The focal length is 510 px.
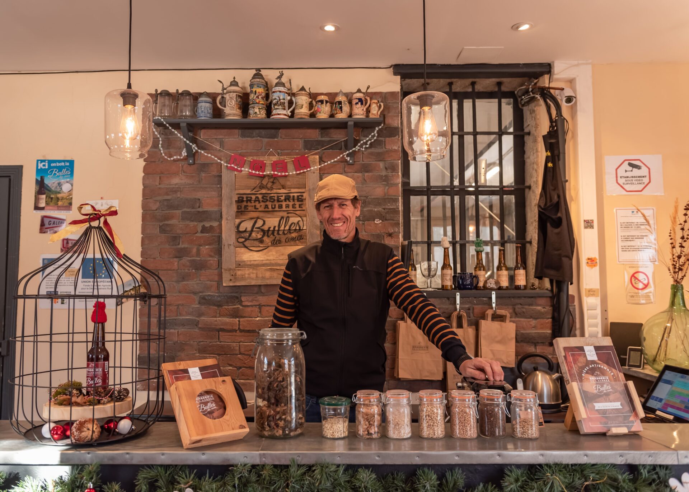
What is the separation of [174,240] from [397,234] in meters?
1.38

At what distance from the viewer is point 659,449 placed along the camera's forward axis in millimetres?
1256

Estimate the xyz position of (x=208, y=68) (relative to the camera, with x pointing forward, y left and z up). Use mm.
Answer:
(3271, 864, 1133)

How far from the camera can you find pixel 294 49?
3012mm

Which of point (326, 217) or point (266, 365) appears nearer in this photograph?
point (266, 365)

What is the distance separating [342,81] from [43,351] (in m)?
2.56

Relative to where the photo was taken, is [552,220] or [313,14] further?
[552,220]

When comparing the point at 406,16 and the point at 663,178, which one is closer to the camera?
the point at 406,16

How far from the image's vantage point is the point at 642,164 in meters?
3.22

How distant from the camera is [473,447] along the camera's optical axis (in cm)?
126

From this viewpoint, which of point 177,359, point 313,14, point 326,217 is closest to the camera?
point 326,217

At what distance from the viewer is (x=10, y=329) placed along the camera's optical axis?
128 inches

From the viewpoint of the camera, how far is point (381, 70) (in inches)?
129

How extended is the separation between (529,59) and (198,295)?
252 centimetres

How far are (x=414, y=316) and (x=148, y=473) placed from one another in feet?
3.40

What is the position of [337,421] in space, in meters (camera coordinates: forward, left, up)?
(1.35, 0.02, -0.46)

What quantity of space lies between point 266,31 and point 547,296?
226 centimetres

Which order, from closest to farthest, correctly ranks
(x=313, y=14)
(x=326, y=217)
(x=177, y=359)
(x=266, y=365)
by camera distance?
(x=266, y=365), (x=326, y=217), (x=313, y=14), (x=177, y=359)

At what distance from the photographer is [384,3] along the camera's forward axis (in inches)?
98.1

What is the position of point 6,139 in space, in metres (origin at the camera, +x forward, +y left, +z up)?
(3.32, 2.18, 0.69)

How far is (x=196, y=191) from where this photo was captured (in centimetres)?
322

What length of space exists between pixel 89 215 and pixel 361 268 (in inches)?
38.7

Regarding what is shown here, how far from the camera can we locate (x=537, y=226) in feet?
10.6
